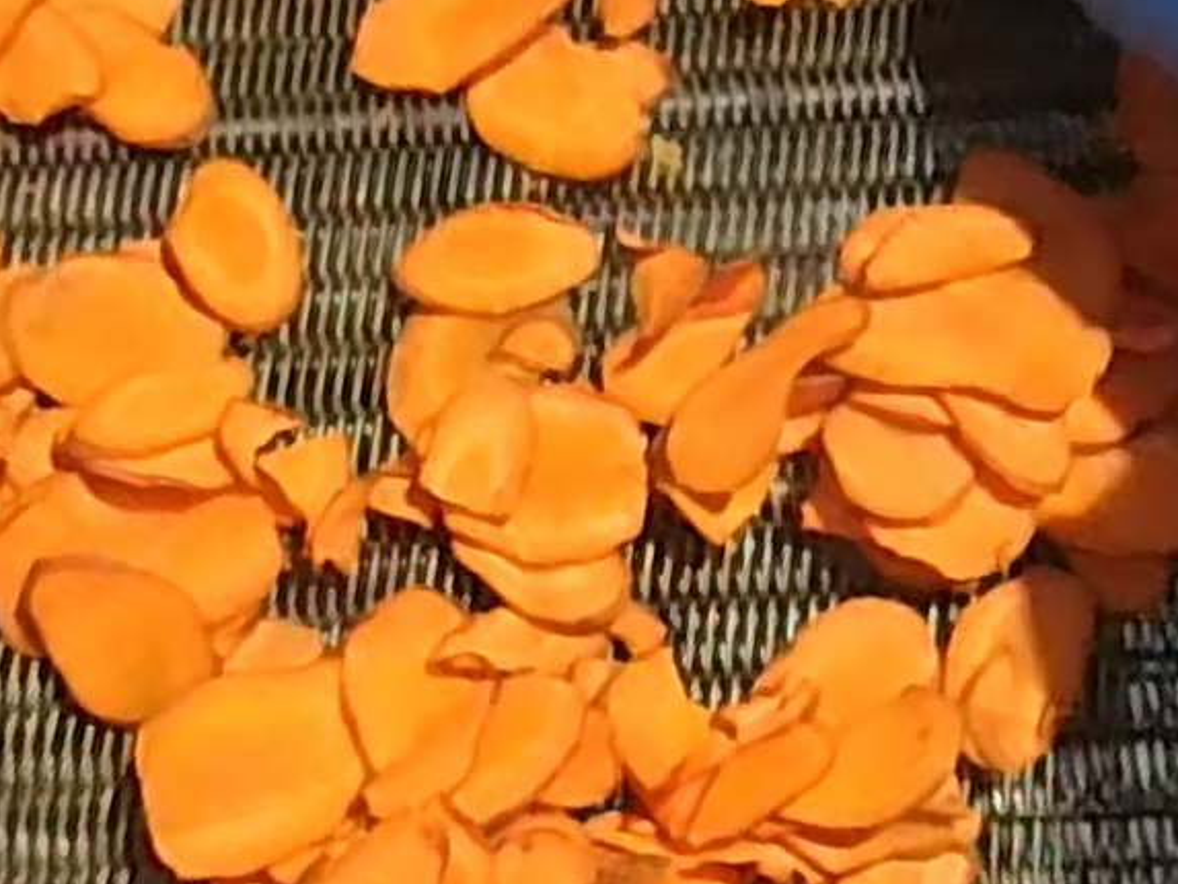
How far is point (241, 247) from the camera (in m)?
0.431
